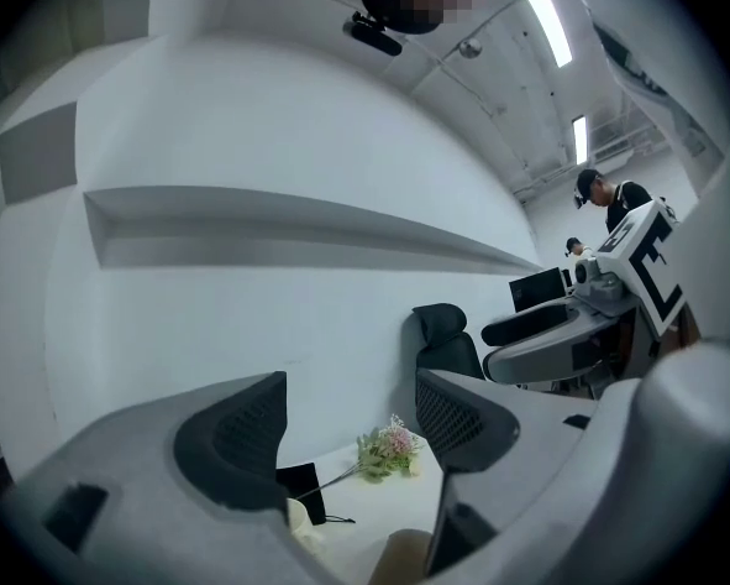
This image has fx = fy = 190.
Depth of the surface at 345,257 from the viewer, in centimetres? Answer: 66.9 centimetres
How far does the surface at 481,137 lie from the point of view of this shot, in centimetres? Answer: 171.7 centimetres
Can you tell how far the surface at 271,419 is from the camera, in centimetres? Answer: 6.9 centimetres
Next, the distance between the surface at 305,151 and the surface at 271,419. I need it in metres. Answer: 0.647 metres
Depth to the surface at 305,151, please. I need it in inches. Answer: 18.4 inches
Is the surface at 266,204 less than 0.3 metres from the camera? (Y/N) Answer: N
